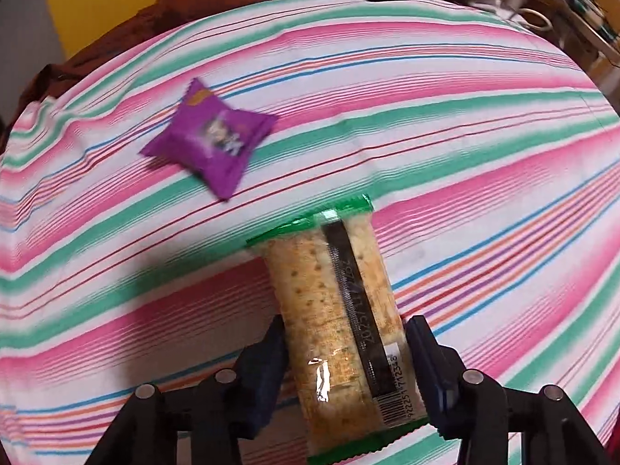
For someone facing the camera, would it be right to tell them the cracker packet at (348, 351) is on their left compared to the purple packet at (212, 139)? yes
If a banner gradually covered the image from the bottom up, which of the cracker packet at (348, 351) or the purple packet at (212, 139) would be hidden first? the cracker packet
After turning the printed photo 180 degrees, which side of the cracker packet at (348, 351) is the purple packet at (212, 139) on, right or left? right
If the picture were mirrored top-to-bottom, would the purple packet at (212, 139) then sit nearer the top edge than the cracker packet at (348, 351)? no
